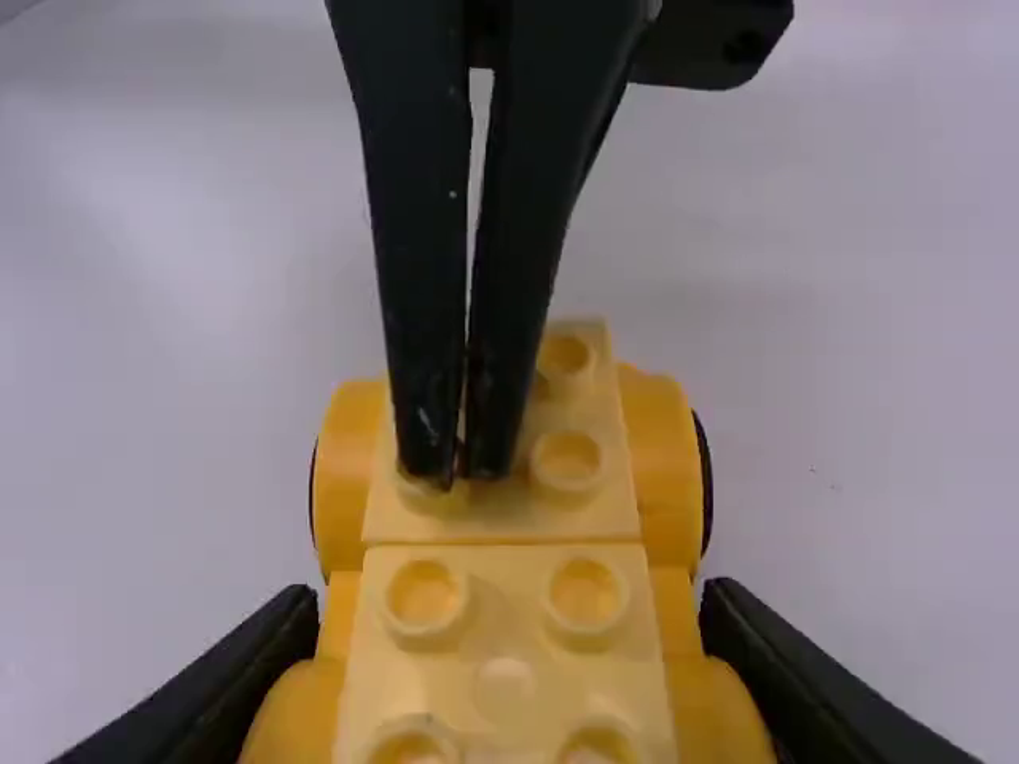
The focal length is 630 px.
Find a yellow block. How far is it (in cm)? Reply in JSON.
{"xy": [518, 653], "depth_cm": 6.2}
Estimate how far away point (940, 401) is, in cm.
13.5
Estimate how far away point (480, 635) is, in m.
0.063
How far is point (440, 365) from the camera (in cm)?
6.2
